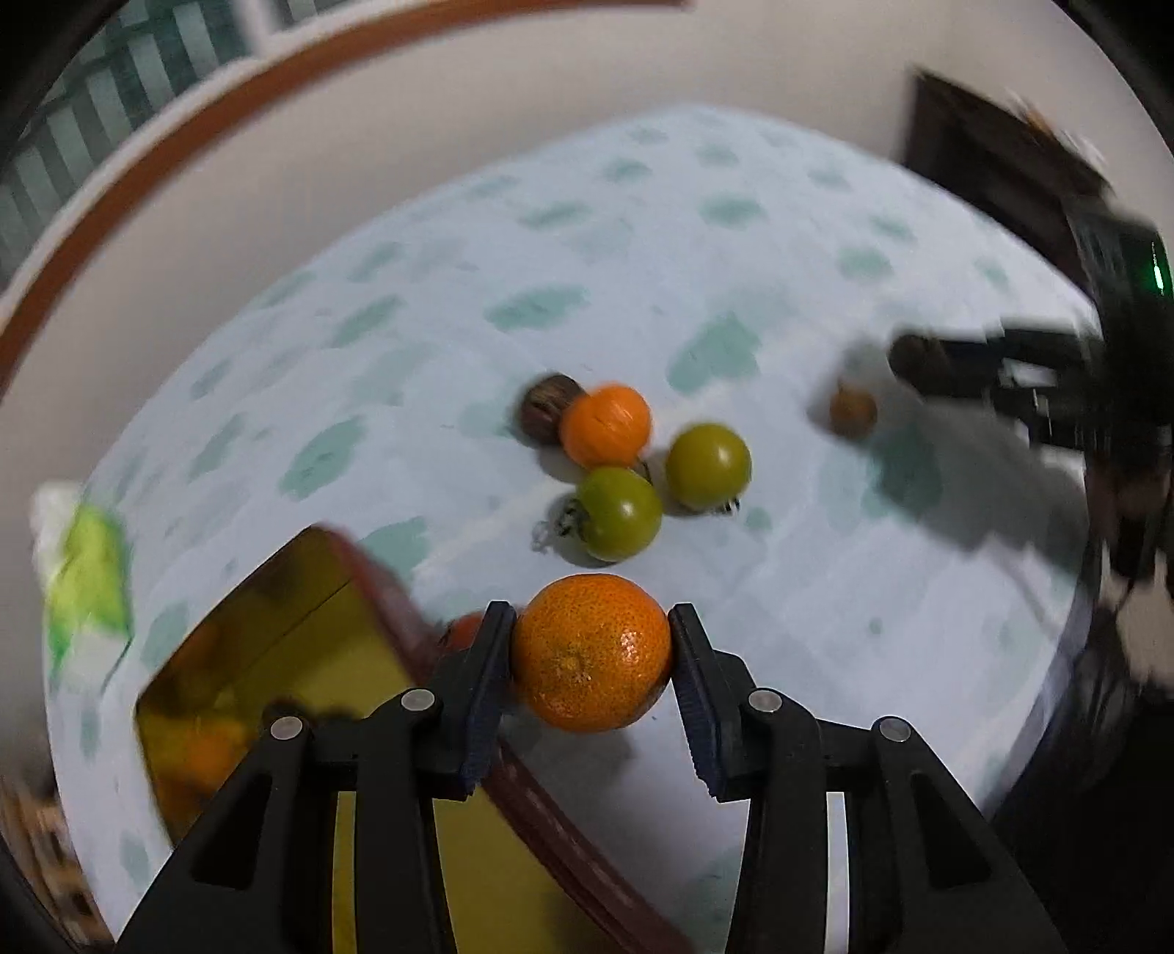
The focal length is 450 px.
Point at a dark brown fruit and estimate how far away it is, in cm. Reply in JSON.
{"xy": [547, 406], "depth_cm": 20.9}
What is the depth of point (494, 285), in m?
0.299
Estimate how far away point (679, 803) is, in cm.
13.9
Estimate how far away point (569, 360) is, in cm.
25.0
